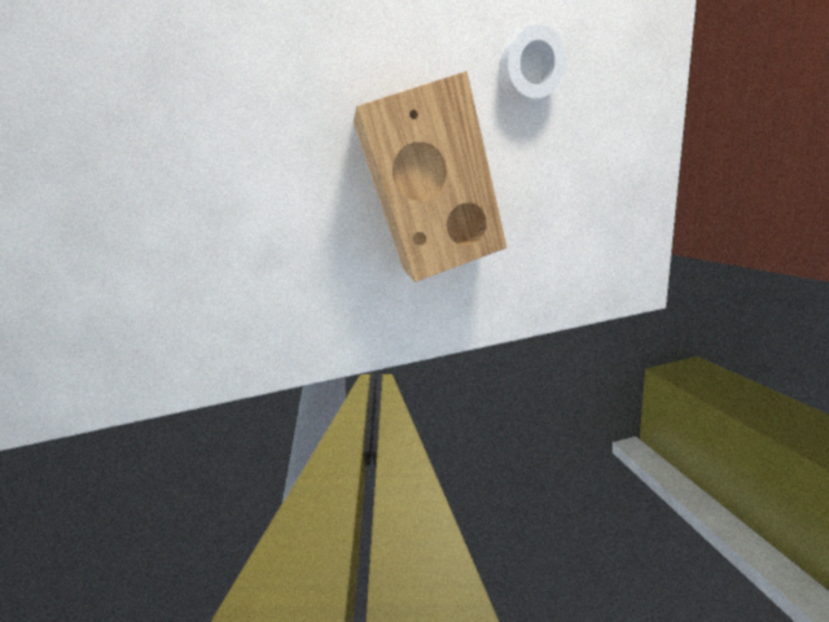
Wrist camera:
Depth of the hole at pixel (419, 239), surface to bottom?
0.5cm
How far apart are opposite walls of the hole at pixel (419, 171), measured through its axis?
4.2cm
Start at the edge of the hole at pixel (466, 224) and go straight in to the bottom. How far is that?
2.1cm
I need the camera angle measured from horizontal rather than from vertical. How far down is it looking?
69°
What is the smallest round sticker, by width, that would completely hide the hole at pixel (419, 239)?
1.1cm
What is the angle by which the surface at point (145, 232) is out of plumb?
90°
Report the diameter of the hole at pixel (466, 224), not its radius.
3.4cm
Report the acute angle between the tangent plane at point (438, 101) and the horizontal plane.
0°
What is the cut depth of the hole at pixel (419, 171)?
0.8cm
